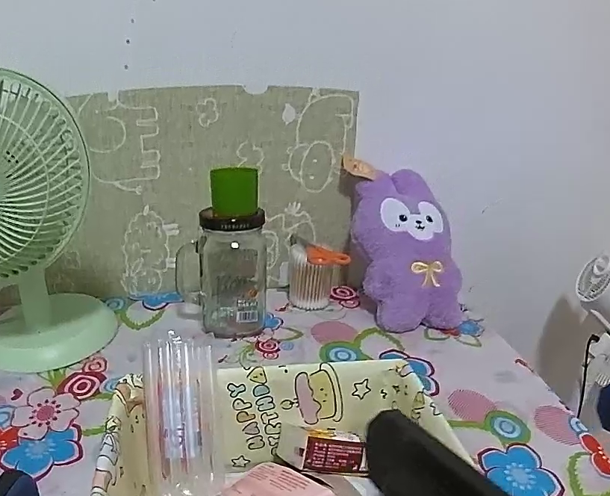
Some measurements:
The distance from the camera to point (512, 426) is 39.3 centimetres.
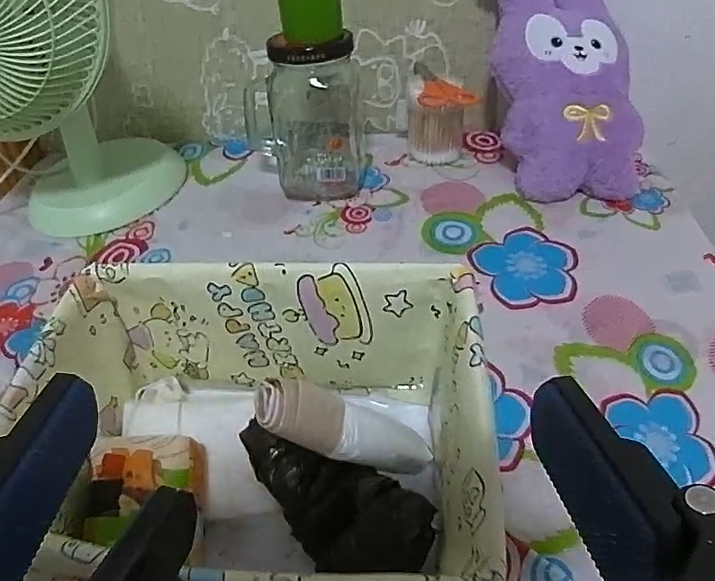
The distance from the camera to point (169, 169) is 52.5 centimetres.
